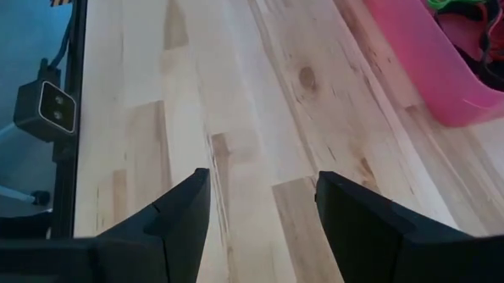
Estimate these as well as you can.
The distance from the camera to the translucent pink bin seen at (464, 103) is 208 millimeters.
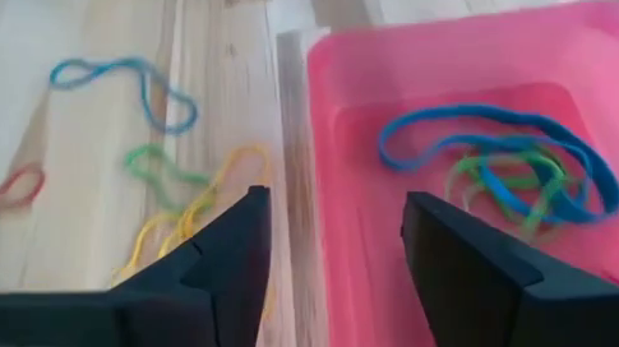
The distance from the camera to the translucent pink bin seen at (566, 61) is 273 millimeters.
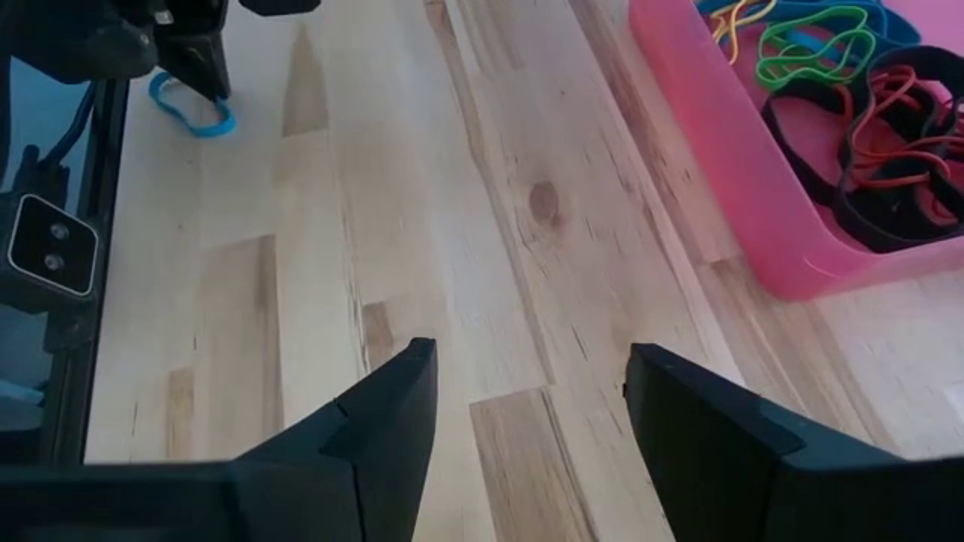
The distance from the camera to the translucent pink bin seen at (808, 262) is 208 millimeters.
